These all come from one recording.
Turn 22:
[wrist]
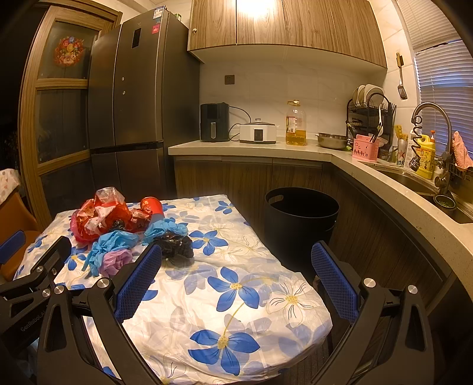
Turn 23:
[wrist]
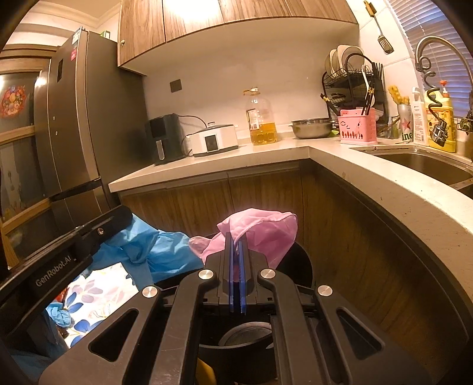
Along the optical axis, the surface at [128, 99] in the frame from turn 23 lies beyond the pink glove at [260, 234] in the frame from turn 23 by 0.832 metres.
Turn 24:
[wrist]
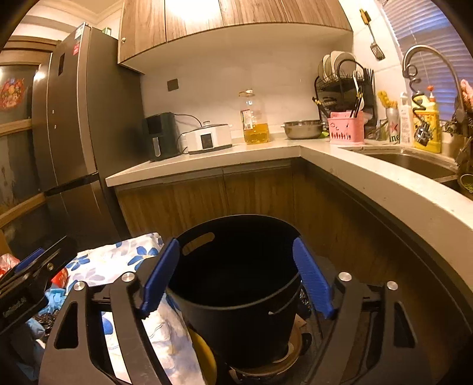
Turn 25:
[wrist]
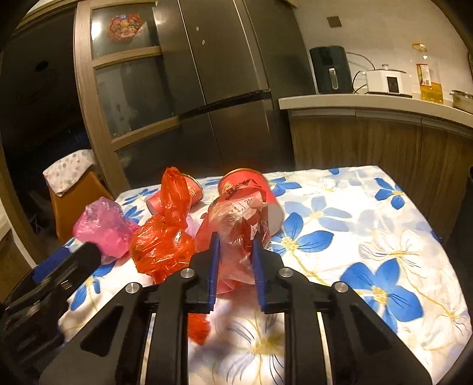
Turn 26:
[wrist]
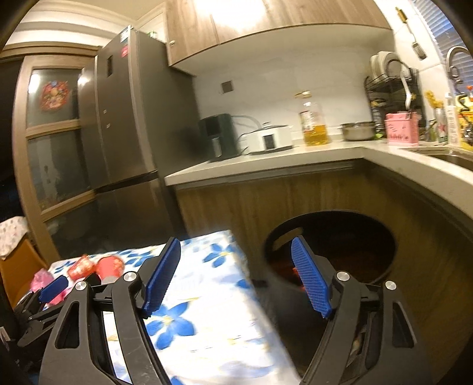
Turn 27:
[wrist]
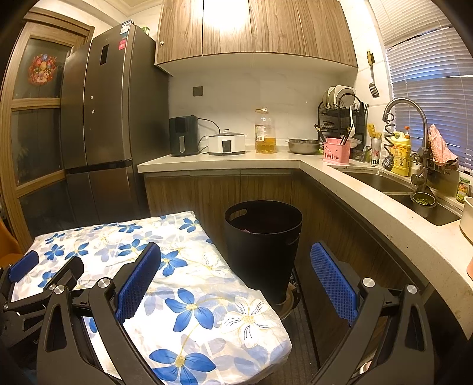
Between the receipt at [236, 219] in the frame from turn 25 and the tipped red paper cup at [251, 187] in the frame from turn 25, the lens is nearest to the receipt.
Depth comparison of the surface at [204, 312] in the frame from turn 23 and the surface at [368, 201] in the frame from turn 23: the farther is the surface at [368, 201] in the frame from turn 23.
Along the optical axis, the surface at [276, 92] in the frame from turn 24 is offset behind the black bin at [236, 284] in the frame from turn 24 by 0.745 metres.
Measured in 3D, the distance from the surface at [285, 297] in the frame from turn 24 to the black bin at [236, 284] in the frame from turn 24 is 0.224 metres.
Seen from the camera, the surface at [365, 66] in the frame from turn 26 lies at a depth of 0.833 metres.
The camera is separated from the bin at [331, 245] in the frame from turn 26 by 0.346 metres.
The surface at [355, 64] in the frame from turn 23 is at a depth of 0.628 metres.
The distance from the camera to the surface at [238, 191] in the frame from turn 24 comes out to 0.797 metres.
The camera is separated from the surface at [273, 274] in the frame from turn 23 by 0.081 metres.
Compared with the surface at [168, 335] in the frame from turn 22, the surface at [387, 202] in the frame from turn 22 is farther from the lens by 0.169 metres.
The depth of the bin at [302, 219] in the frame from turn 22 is 0.406 metres.
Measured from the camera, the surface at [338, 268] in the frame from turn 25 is 0.148 metres away.
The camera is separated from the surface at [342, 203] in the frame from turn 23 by 0.445 metres.
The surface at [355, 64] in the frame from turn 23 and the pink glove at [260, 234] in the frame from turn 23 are 1.074 metres apart.
